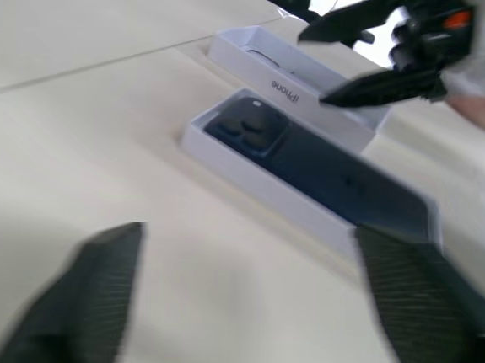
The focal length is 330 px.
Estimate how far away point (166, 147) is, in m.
0.206
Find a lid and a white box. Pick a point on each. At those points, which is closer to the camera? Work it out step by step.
Lid: at (286, 82), depth ≈ 29.5 cm
White box: at (262, 180), depth ≈ 18.6 cm
Comparison: 18.6 < 29.5
Answer: white box
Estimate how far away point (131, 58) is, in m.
0.271
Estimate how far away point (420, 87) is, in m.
0.228
